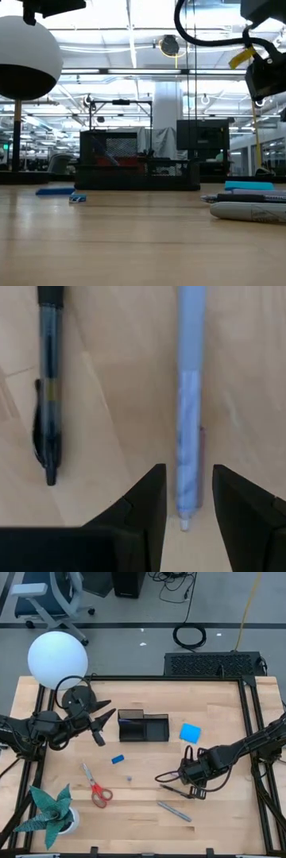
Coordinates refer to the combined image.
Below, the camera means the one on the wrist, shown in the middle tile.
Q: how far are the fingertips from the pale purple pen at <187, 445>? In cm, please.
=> about 2.0 centimeters
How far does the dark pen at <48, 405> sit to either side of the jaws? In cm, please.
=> 6.7 centimeters left
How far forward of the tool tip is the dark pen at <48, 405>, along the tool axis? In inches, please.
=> about 1.0 inches
